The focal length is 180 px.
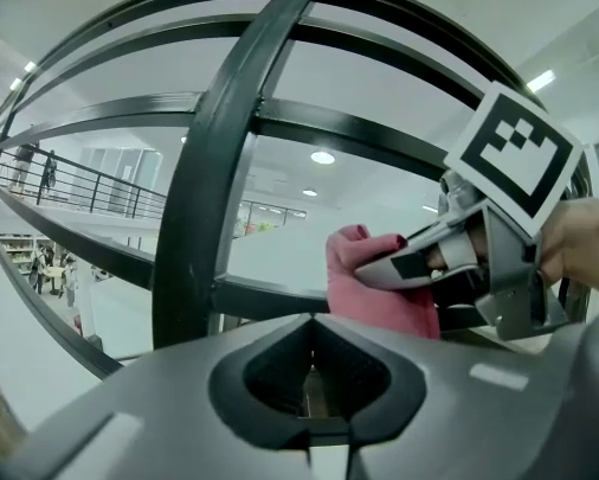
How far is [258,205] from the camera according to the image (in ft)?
24.222

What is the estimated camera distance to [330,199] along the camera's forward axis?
22.480 ft

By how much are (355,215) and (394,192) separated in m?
1.992

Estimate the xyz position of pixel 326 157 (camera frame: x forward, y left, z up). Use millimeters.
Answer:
(3262, -506, 1617)

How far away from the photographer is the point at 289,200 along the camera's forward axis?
283.55 inches

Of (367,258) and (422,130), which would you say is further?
(422,130)

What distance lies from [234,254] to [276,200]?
5915 millimetres

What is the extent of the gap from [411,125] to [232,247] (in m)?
2.822

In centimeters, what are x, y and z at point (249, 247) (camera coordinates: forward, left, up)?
(154.1, 43.7, -6.3)

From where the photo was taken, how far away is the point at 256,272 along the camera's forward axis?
1.532 m

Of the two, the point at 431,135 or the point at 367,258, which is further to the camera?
the point at 431,135

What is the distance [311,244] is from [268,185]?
4731 mm

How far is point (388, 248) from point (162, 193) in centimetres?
635.4

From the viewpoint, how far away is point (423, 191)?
8.463ft

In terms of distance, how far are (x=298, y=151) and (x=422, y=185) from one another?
3556mm

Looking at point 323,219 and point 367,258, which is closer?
point 367,258

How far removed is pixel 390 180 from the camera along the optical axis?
124.76 inches

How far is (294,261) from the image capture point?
1.537 meters

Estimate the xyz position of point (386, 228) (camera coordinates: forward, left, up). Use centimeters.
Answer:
(155.6, -80.8, 10.6)

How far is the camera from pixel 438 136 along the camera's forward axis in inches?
65.26

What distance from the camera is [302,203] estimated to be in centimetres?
730.1
